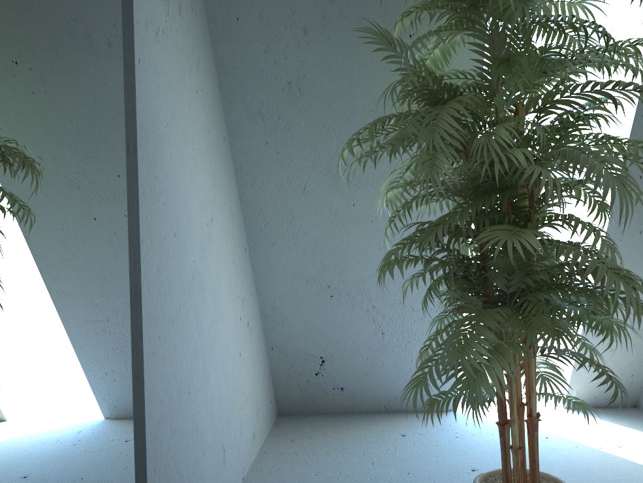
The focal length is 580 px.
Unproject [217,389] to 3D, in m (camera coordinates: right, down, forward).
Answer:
(-0.40, 0.57, 2.25)

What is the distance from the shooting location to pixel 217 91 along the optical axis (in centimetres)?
246

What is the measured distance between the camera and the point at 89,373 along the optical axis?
4.10 ft

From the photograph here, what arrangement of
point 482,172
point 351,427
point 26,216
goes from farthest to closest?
1. point 351,427
2. point 482,172
3. point 26,216

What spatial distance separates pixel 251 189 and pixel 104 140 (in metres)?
1.41

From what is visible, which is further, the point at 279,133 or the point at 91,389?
the point at 279,133

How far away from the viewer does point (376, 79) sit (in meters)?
2.45

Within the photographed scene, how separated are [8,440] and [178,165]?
3.56 ft

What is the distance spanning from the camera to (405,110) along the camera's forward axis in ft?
6.77

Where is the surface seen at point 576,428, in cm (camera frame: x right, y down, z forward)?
(140, 103, 319)

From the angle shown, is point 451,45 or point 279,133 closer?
point 451,45

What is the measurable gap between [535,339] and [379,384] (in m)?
2.04

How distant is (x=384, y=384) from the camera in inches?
139

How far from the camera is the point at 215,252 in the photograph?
231 cm

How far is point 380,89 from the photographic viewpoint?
8.12ft

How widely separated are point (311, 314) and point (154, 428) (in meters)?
1.70

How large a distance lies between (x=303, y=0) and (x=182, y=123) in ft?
2.49

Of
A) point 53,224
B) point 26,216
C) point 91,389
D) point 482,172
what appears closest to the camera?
point 26,216

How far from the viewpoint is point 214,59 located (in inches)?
95.3

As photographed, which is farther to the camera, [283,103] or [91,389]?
[283,103]

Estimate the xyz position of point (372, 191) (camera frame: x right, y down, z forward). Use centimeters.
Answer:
(24, -24, 276)

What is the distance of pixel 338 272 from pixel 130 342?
1.68m

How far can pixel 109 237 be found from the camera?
1.38 m
